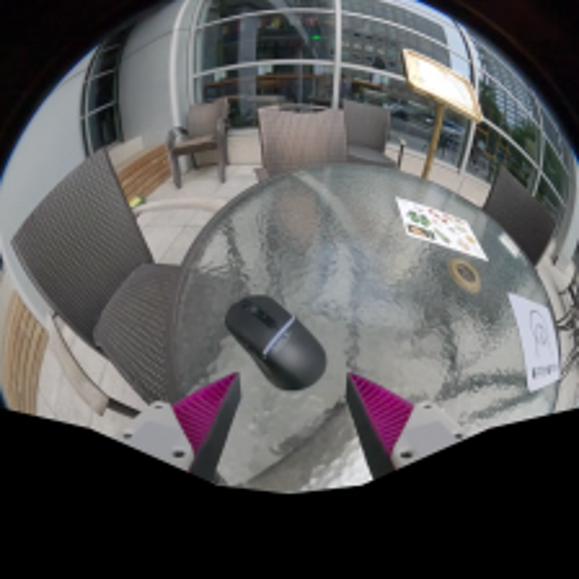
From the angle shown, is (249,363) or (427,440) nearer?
(427,440)

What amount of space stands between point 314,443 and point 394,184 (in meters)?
0.59

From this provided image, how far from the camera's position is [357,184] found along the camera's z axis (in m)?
0.49

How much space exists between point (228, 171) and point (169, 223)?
1.11 meters

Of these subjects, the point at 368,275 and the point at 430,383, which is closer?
the point at 430,383

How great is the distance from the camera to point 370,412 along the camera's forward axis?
0.324 feet

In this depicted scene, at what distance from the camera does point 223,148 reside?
1.88m

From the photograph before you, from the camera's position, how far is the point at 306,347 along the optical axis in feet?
0.66

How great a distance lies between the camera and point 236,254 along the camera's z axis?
1.066 feet

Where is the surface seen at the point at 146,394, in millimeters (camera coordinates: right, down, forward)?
(-390, 285, 467)

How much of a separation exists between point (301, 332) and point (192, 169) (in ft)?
10.28

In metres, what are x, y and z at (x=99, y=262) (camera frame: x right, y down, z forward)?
(-0.695, -0.096, 0.593)

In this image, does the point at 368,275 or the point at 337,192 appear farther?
the point at 337,192

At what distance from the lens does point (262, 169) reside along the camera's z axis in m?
0.88

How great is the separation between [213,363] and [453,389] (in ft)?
0.90

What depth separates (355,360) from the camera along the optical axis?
0.729ft

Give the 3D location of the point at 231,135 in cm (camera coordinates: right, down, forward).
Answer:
(-72.2, -188.0, 223.9)

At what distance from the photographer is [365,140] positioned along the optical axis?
73.17 inches

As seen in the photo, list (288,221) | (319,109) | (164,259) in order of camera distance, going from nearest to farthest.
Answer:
(288,221) → (319,109) → (164,259)

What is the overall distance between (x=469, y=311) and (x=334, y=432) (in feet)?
0.86

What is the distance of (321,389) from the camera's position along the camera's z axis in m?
0.20

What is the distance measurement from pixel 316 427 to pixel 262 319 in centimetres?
11.7

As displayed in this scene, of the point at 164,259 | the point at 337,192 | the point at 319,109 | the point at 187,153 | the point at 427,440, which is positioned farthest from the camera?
the point at 187,153
